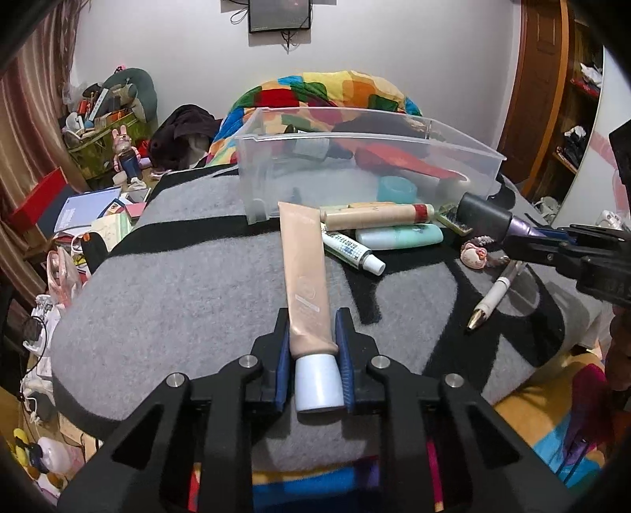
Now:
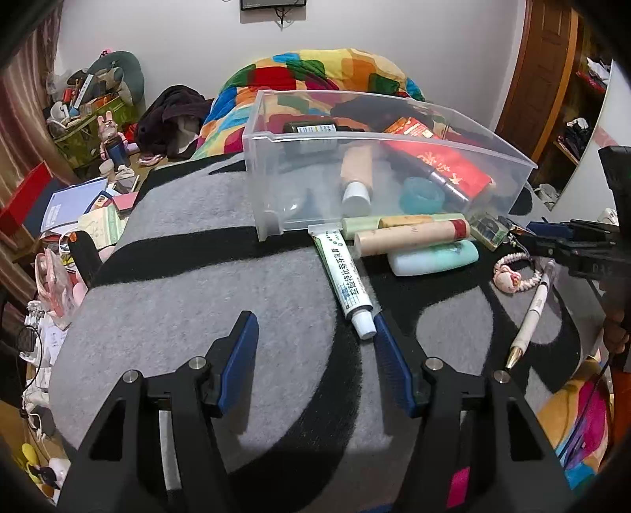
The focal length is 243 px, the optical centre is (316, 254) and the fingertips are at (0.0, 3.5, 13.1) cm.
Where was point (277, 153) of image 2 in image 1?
[266, 153]
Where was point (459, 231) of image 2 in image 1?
[419, 212]
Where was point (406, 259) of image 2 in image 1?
[369, 235]
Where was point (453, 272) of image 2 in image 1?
[418, 249]
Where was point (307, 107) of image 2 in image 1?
[309, 126]
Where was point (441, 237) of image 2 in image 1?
[400, 216]
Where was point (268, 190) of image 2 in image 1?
[257, 182]
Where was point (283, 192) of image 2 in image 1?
[271, 185]
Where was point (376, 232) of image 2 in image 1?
[341, 211]
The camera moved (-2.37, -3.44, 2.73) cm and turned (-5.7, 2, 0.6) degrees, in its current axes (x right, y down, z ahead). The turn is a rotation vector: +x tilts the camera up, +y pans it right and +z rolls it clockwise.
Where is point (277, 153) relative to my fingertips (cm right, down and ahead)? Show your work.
Match in image 1: (266, 153)
Lens distortion: too large to triangulate
Estimated depth ≈ 12.3 cm
Right of the camera ≈ -2.1 cm
Down from the camera ≈ -5.5 cm
Offset = (right, down, depth) − fingertips = (-2.1, -5.5, 12.3) − (0.0, 3.5, 13.1) = (-2.1, -9.0, -0.8) cm
Between the fingers? no
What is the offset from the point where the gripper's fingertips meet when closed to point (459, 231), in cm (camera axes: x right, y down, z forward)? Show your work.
Match in image 1: (419, 212)
Lens distortion: too large to triangulate
Estimated depth ≈ 14.1 cm
Right of the camera ≈ 9.5 cm
Down from the camera ≈ -1.6 cm
Offset = (right, down, depth) − fingertips = (9.5, -1.6, 14.1) − (0.0, 3.5, 13.1) = (9.5, -5.1, 1.0) cm
Between the fingers? no
